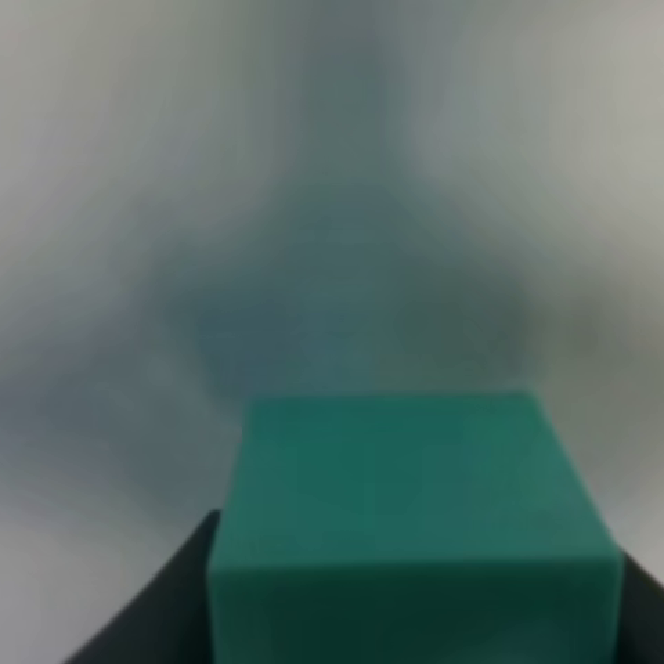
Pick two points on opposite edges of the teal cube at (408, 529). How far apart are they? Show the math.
Physical span ≈ 4.2 cm
Endpoints: (219, 529), (605, 529)
Apparent span = 605 - 219 = 386 px
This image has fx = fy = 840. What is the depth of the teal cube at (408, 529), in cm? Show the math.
Depth = focal length * physical span / apparent span = 840 * 4.2 / 386 = 9.1 cm
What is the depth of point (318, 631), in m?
0.085
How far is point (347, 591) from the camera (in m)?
0.084
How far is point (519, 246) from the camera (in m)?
0.124
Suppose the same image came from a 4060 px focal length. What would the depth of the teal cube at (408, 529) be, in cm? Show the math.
Depth = focal length * physical span / apparent span = 4060 * 4.2 / 386 = 44.2 cm
